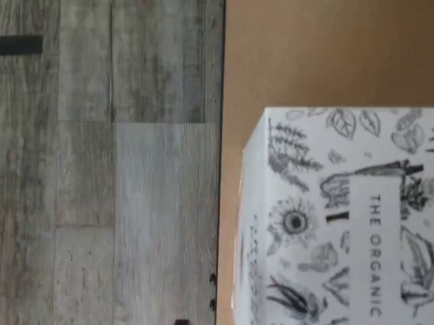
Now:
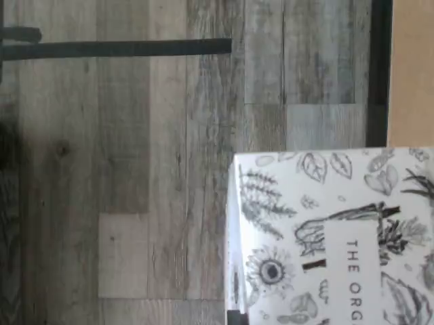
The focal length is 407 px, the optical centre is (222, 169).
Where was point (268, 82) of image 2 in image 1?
[91, 92]
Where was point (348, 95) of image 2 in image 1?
[197, 111]
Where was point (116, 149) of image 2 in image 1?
out of view
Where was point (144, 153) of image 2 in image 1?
out of view
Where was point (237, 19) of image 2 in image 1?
[50, 11]
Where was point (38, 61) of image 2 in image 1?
out of view
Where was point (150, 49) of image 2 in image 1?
out of view
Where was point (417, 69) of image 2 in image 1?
[258, 73]
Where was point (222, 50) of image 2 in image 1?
[30, 50]
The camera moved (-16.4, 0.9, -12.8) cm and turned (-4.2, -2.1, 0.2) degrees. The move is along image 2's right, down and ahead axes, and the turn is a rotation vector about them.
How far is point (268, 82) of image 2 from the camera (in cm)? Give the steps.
Same point in image 1: (91, 92)
Lens distortion: small
With the camera's turn undone = (91, 92) rotated by (4.2, 2.1, -0.2) degrees = (105, 62)
Shift in x = 105 - 268 = -163 px
Pixels from centre = 105 - 222 = -117 px
Depth = (focal length * move right - pixels from centre * move ahead) / shift = (407 * (-16.4) - (-117) * (-12.8)) / (-163) = (-6674.8 - 1497.6) / (-163) = -8172.4 / (-163) = 50.1 cm
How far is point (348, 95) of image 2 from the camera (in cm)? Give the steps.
Same point in image 1: (197, 111)
Lens distortion: small
With the camera's turn undone = (197, 111) rotated by (4.2, 2.1, -0.2) degrees = (211, 80)
Shift in x = 211 - 348 = -137 px
Pixels from centre = 211 - 222 = -11 px
Depth = (focal length * move right - pixels from centre * move ahead) / shift = (407 * (-16.4) - (-11) * (-12.8)) / (-137) = (-6674.8 - 140.8) / (-137) = -6815.6 / (-137) = 49.7 cm
